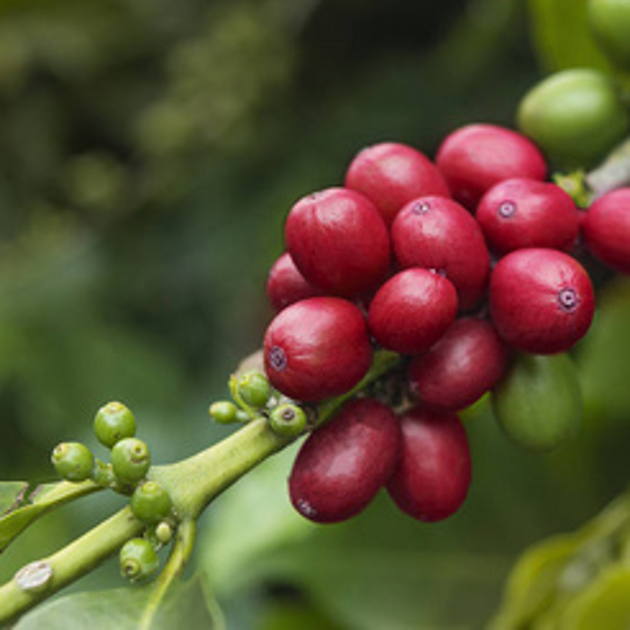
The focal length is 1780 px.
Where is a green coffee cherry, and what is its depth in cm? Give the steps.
Position in the image: (574, 116)
Endpoints: (518, 119), (628, 116)
Apparent size = √((628 − 518)² + (119 − 116)²) = 110 px
Real size ≈ 1.4 cm
Distance from the camera = focal length × real size / apparent size = 1780 × 1.4 / 110 = 22.7 cm
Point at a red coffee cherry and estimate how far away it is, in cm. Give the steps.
Position in the image: (347, 462)
Endpoints: (303, 516), (387, 408)
Apparent size = √((387 − 303)² + (516 − 408)²) = 137 px
Real size ≈ 1.5 cm
Distance from the camera = focal length × real size / apparent size = 1780 × 1.5 / 137 = 19.5 cm
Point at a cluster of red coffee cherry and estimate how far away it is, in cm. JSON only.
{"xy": [439, 303], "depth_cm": 19.4}
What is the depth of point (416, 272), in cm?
19.5
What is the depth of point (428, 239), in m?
0.198
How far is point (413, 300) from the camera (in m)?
0.193
